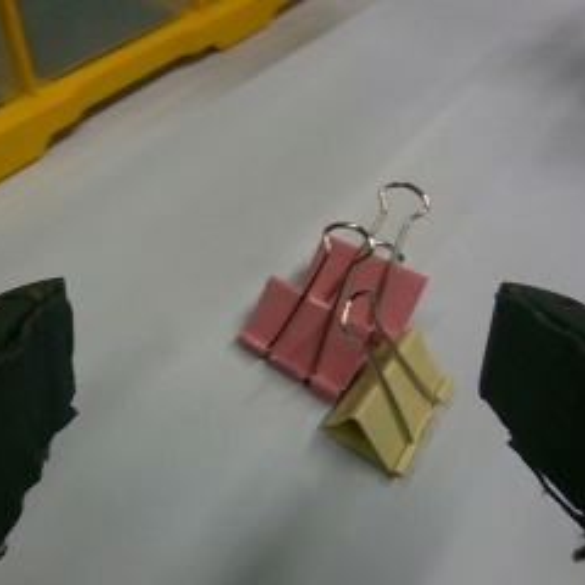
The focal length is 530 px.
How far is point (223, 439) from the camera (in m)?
0.176
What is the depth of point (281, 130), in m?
0.282
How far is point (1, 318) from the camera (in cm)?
8.3
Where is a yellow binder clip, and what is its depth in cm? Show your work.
Position in the image: (379, 420)
Edges: (343, 443), (409, 329)
Size in pixels = sqrt((409 - 343)^2 + (443 - 329)^2) = 132 px
Actual size ≈ 4.4 cm
Distance from the camera = focal length * actual size / size in pixels = 530 * 4.4 / 132 = 17.7 cm
